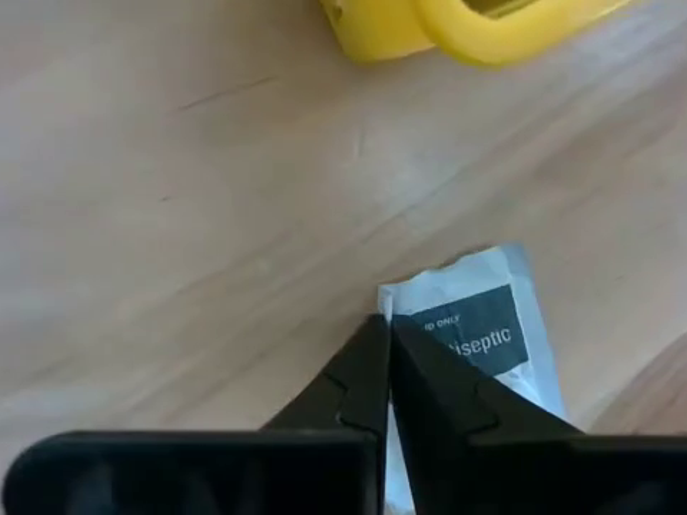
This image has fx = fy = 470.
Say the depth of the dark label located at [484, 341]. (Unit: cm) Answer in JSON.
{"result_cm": 11.1}
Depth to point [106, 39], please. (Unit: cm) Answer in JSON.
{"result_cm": 8.2}
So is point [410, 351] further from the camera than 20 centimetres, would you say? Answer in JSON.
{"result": false}
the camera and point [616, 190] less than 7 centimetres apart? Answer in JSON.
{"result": false}
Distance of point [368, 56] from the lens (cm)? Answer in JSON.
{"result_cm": 9.1}
